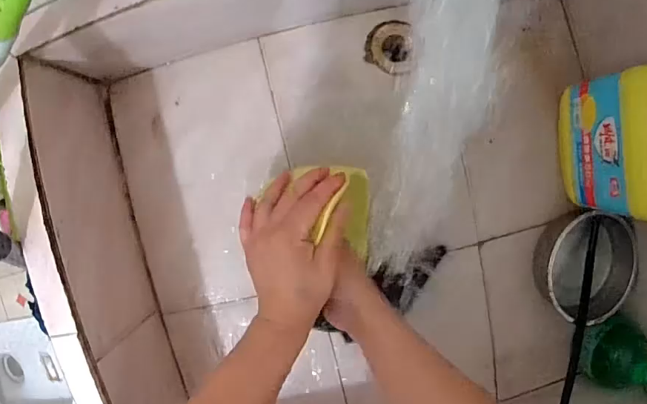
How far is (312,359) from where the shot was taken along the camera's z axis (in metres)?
0.54

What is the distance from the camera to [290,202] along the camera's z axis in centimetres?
38.4

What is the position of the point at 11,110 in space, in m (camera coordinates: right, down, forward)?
(-0.284, -0.086, 0.339)

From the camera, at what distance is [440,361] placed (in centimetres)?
35.8

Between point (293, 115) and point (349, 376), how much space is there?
32.3 cm

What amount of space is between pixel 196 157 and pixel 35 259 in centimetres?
22.6

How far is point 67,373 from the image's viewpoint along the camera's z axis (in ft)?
1.16

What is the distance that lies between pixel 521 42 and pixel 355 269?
0.36 m

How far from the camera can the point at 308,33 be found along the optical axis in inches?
20.07

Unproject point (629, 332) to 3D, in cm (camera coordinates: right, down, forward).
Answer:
(38.7, 16.0, 46.1)

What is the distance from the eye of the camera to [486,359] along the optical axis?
53.8 centimetres

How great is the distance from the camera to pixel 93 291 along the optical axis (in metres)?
0.39

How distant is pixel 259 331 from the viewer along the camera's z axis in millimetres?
362

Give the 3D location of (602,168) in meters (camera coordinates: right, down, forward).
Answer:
(0.296, -0.037, 0.416)

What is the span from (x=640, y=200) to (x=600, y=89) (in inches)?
5.03

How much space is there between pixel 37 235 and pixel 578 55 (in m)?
0.65

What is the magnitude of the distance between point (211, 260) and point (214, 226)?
4.1 centimetres

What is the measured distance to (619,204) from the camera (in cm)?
39.2
